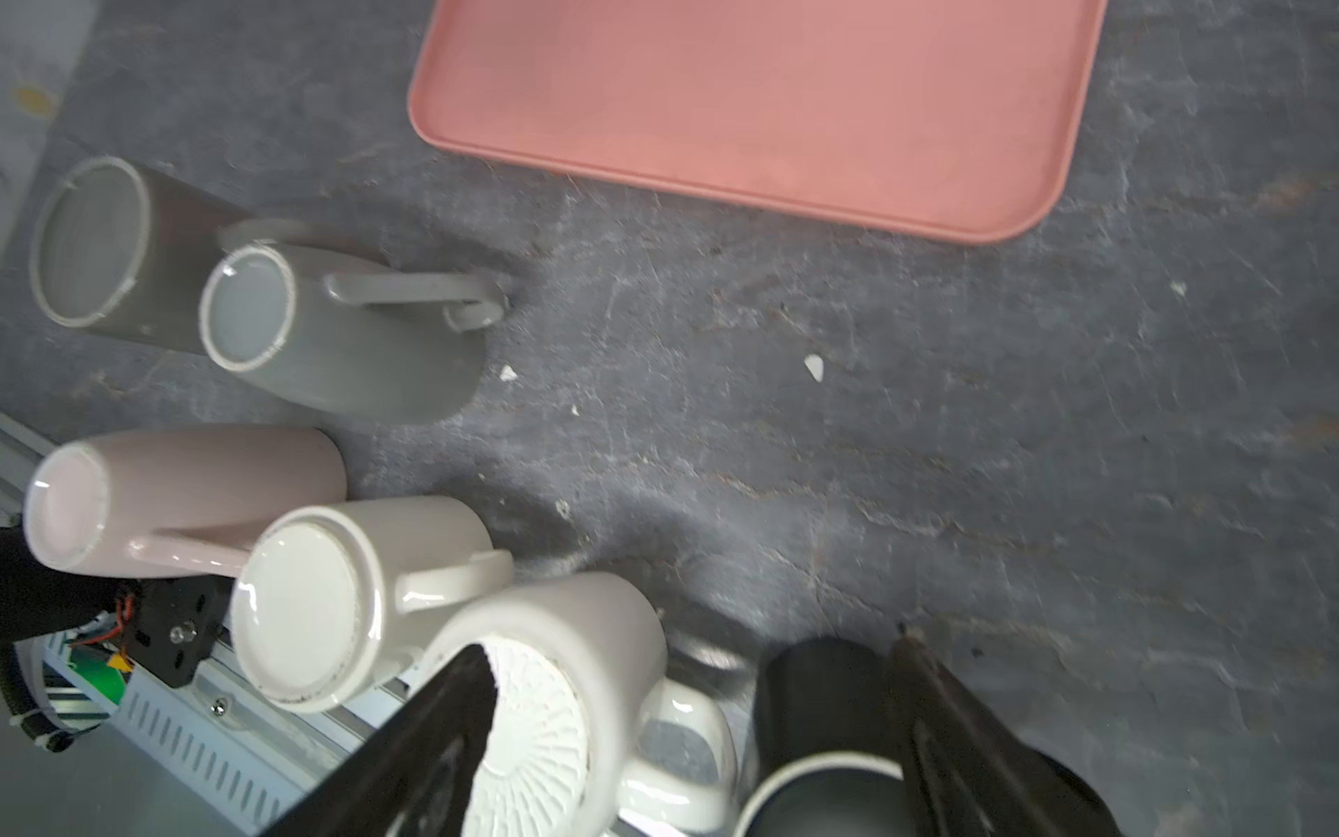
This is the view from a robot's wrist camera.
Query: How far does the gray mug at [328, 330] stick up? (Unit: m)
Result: 0.103
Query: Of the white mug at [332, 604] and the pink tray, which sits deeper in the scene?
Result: pink tray
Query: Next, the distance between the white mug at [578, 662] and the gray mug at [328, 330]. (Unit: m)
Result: 0.171
